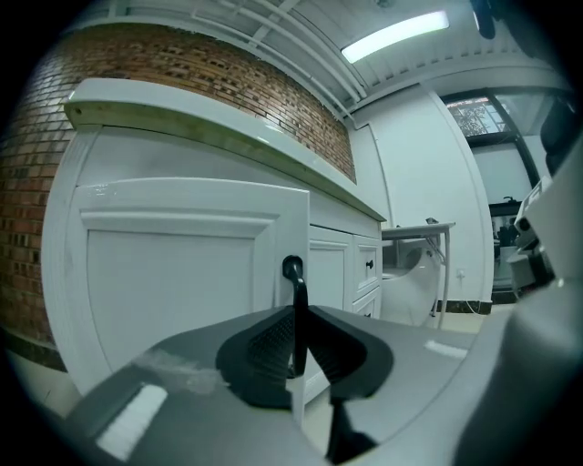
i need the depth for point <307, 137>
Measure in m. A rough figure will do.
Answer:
1.08m
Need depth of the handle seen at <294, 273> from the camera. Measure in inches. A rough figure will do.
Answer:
5in
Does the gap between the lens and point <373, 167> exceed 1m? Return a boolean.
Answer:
true
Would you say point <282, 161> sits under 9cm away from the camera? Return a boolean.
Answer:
false
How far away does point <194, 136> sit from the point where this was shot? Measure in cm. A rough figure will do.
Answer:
14cm
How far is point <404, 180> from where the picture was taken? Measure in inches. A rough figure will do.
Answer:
52in
